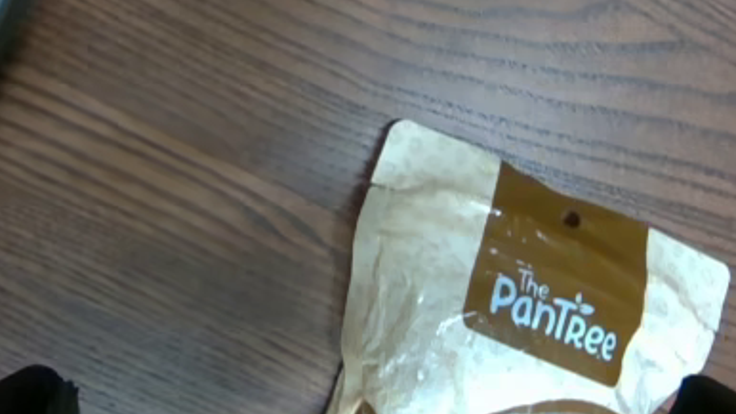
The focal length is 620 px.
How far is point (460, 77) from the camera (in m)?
0.237
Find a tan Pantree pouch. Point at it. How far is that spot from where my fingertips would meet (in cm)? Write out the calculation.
Where the fingertips would meet: pixel (357, 404), depth ≈ 9.5 cm
Tan Pantree pouch: pixel (534, 310), depth ≈ 21.4 cm
Forward = object depth − fingertip depth = 21.4 − 9.5 = 11.9 cm
Right of the fingertips ≈ 6.0 cm
Down from the fingertips ≈ 1.0 cm
Total distance = √(forward² + right² + down²) = √(11.9² + 6.0² + 1.0²) = 13.4 cm
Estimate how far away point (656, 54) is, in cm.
24.4
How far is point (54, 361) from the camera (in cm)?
23.2
